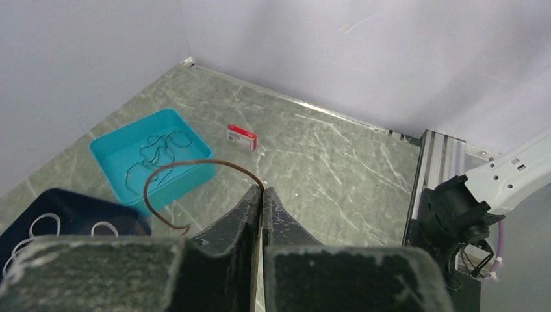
When you look at this picture and think about how far things are from the camera, which would you say is nearer, the spot at pixel (528,145) or the spot at pixel (372,294)?

spot at pixel (372,294)

Looking at this photo, what's the depth of the spot at pixel (362,49)? Report lengths in cm. Number only.

62.6

Length of the straight line joining the spot at pixel (372,294) and the spot at pixel (522,51)? Report lengths in cm. Number only.

67.5

What is the distance between the camera and the spot at pixel (370,115)? Report lengths in cm. Number only.

73.5

distance camera the spot at pixel (522,51)
Report lengths in cm. Number only.

50.2

Range to the spot at pixel (523,75)? Report lengths in cm. Number only.

52.7

What's the camera's distance to the spot at pixel (422,281)? Report lengths in cm. Number only.

3.1

